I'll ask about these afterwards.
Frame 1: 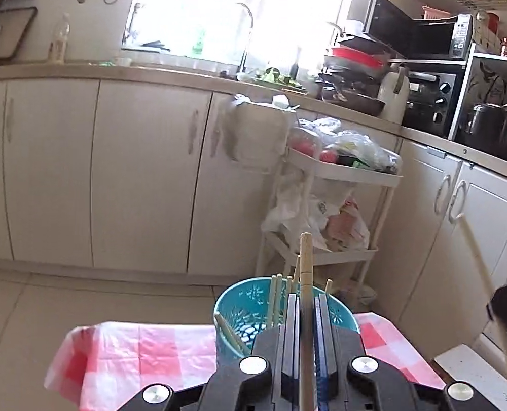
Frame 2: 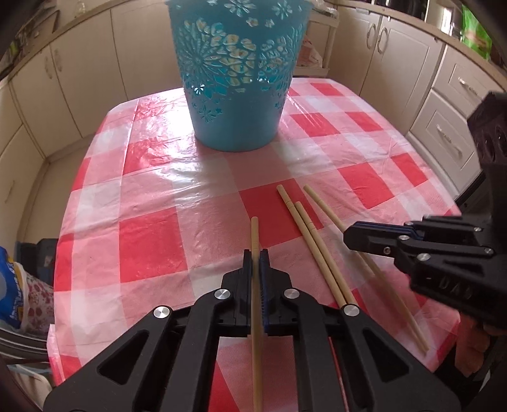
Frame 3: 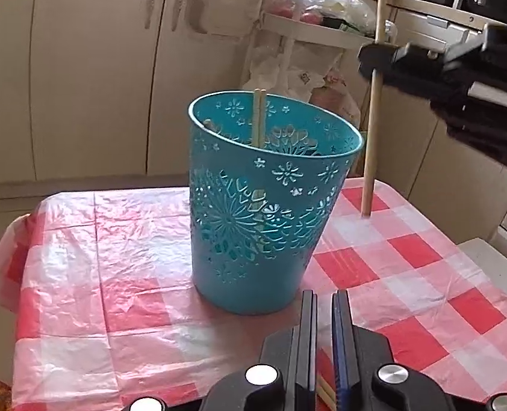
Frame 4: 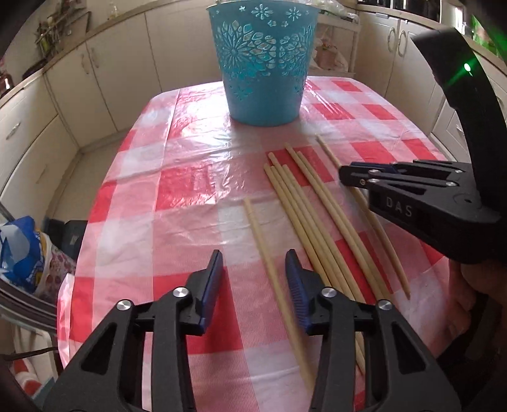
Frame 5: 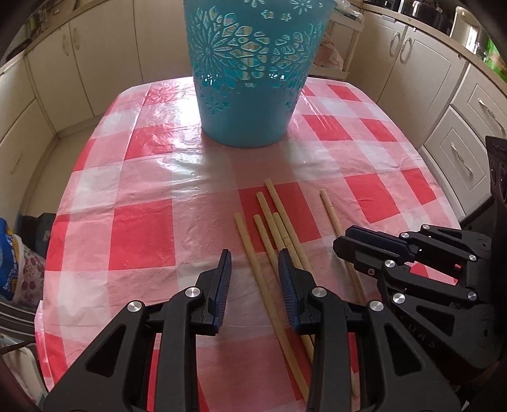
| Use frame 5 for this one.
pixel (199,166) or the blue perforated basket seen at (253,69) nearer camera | The blue perforated basket seen at (253,69) |
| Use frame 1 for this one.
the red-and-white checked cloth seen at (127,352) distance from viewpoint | 35.6 centimetres |
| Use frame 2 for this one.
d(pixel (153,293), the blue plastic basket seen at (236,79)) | 16.7 centimetres |
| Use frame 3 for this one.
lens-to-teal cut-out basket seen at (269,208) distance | 24.0 centimetres |
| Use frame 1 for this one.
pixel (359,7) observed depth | 139.2 centimetres |
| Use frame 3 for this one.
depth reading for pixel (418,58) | 16.2 centimetres |
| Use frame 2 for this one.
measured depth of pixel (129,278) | 11.5 centimetres |
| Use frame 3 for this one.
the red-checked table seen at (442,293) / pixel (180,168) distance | 96.1 centimetres |
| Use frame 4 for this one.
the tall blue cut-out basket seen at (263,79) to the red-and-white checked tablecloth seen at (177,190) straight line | 14.5 centimetres |
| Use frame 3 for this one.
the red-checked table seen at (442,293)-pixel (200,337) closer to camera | Pixel (200,337) |
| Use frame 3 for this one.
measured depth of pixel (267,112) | 32.6 centimetres |
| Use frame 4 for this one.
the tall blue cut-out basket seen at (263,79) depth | 17.6 centimetres |
